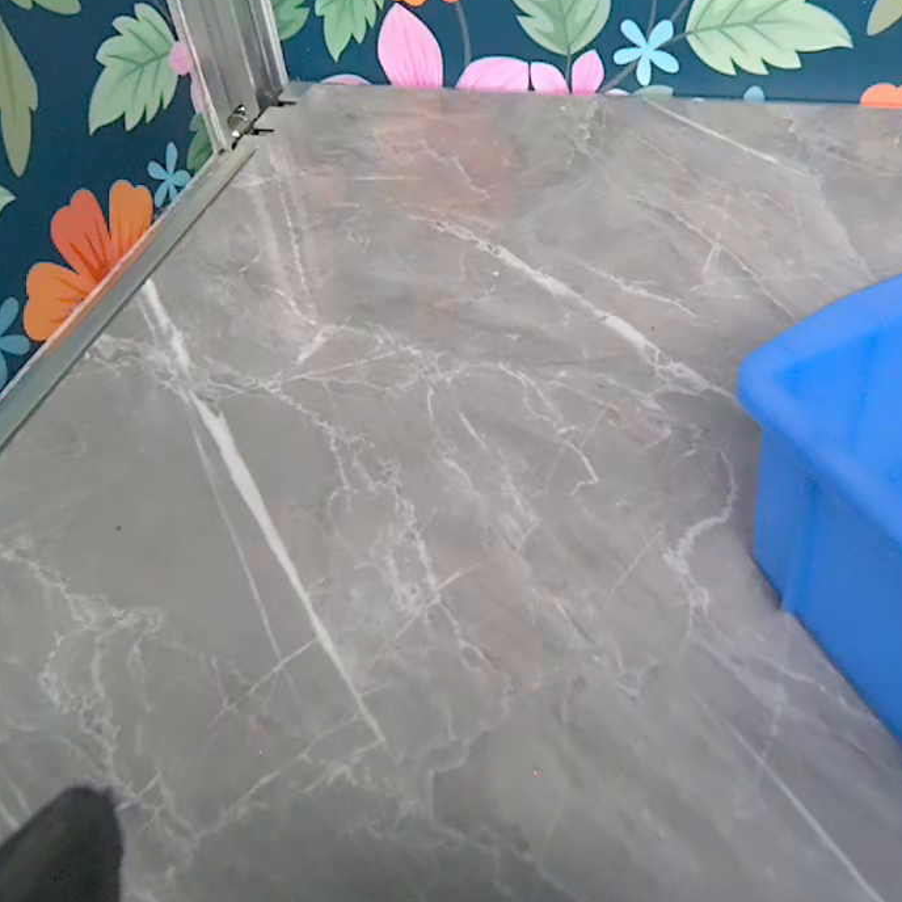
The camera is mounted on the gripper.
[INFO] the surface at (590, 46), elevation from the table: 0.016 m
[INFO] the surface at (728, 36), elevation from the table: 0.021 m
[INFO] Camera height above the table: 0.193 m
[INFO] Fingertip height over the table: 0.095 m
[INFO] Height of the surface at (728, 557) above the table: 0.000 m
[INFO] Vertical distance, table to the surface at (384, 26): 0.026 m
